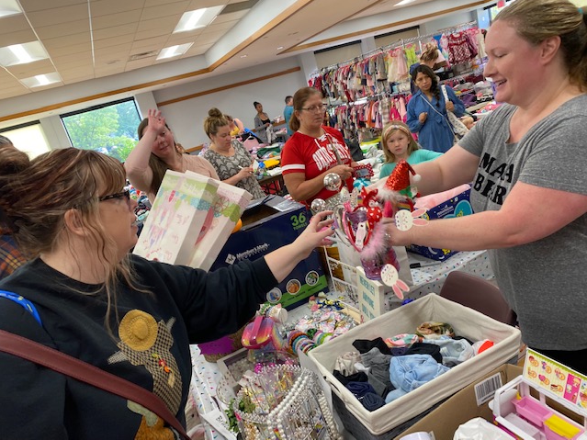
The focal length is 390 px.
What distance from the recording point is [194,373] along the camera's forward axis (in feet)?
5.31

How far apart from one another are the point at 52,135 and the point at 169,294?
13.3m

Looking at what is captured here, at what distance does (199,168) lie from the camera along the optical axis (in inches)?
98.5

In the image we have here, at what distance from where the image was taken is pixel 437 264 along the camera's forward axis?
196 cm

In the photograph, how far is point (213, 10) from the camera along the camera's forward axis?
6.62 metres

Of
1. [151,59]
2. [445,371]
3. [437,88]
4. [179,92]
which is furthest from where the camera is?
[179,92]

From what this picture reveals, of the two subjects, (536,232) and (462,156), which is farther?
(462,156)

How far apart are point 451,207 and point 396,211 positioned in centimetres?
112

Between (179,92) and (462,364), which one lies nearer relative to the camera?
(462,364)

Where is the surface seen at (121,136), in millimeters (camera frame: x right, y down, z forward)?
(-5591, -2719, 12827)

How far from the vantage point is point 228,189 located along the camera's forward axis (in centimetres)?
139

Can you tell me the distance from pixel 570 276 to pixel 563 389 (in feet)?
1.13

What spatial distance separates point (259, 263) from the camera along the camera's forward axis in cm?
130

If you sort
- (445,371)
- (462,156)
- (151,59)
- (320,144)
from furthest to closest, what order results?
(151,59) > (320,144) > (462,156) > (445,371)

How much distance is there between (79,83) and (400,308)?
1113cm

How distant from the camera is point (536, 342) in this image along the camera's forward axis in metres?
1.15

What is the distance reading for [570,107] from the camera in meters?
0.94

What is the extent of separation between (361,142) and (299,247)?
6383mm

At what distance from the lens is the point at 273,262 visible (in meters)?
1.30

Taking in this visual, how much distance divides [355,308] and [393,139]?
1.82 metres

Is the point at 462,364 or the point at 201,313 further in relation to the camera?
the point at 201,313

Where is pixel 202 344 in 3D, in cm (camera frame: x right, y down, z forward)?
(-36, 49, 156)

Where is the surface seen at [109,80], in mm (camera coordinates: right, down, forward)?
(-4833, -3672, 10366)
